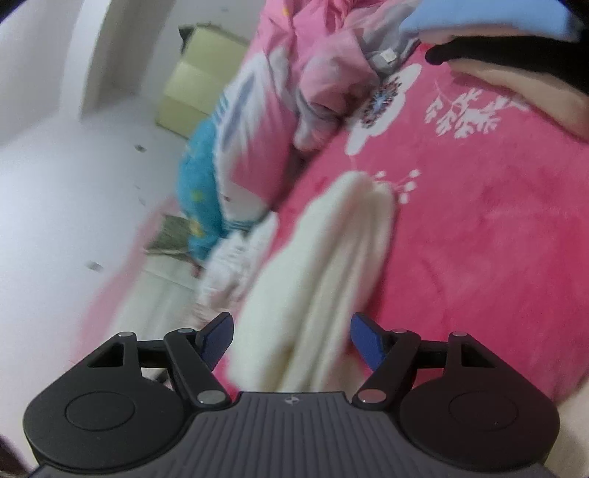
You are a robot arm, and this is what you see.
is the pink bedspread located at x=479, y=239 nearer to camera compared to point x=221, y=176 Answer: yes
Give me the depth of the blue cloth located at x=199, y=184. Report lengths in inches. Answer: 36.0 inches
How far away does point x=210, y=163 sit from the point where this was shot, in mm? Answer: 890 millimeters
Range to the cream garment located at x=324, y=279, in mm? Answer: 230 millimeters
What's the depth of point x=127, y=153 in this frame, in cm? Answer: 181.0 centimeters
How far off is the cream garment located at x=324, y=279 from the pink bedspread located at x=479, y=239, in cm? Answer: 12.8 centimeters
